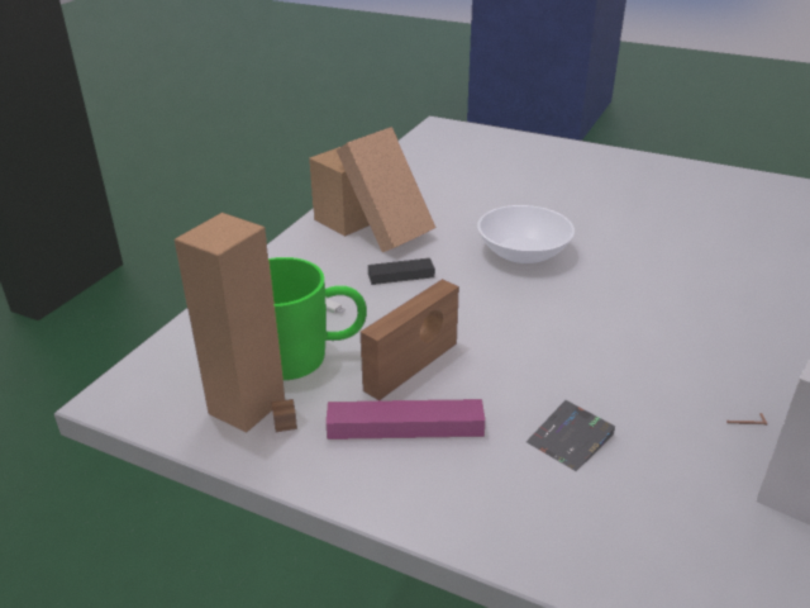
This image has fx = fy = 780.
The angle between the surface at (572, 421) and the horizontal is 10 deg.
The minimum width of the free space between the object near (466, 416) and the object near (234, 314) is 5 centimetres.
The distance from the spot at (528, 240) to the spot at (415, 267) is 17 centimetres.
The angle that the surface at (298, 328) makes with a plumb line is 1 deg.
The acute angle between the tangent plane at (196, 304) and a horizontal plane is 90 deg.
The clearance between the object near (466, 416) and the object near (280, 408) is 3 centimetres.
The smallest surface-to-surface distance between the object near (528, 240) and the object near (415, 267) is 7 centimetres.
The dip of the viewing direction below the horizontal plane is 34 deg.
